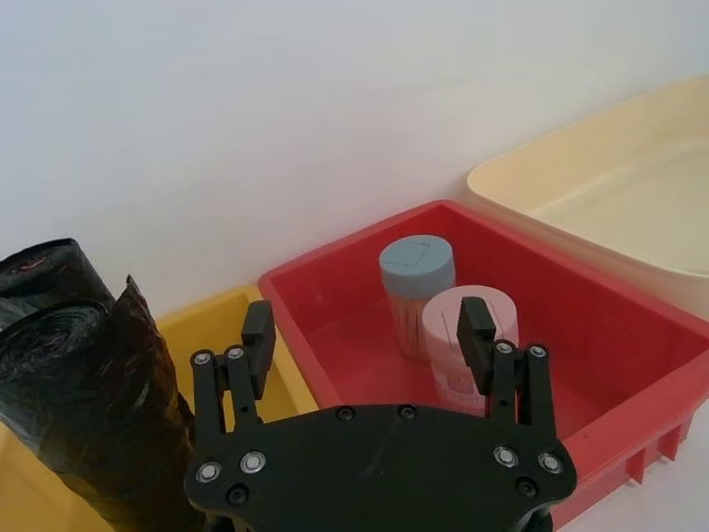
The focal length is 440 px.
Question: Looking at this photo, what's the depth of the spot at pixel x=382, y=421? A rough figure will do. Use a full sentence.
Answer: The camera sees the spot at pixel x=382, y=421 at a depth of 11 centimeters.

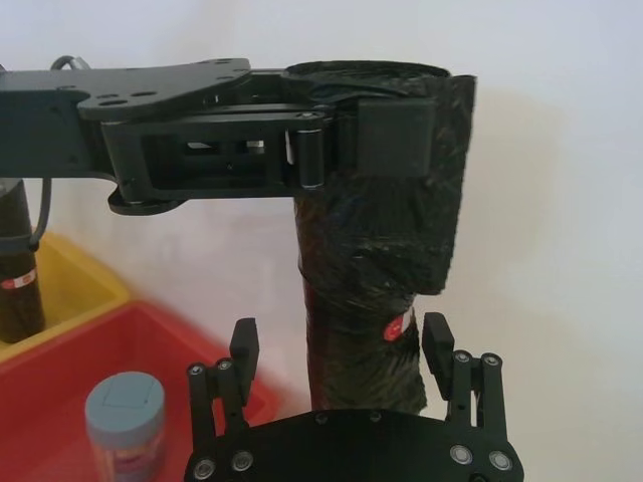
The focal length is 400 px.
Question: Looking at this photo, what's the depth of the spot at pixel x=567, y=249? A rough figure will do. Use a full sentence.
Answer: The camera sees the spot at pixel x=567, y=249 at a depth of 20 centimeters.

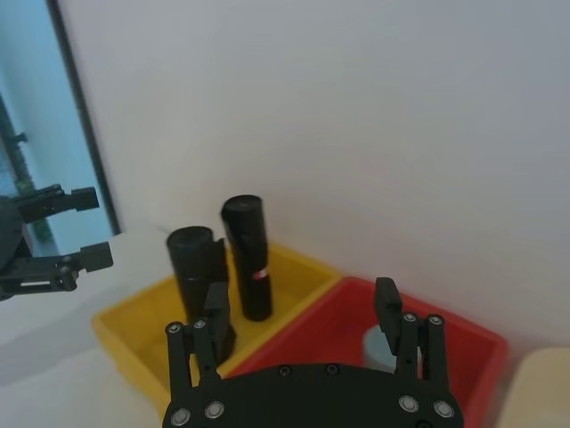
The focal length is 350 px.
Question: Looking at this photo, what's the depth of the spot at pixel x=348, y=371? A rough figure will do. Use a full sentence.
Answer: The camera sees the spot at pixel x=348, y=371 at a depth of 11 centimeters.

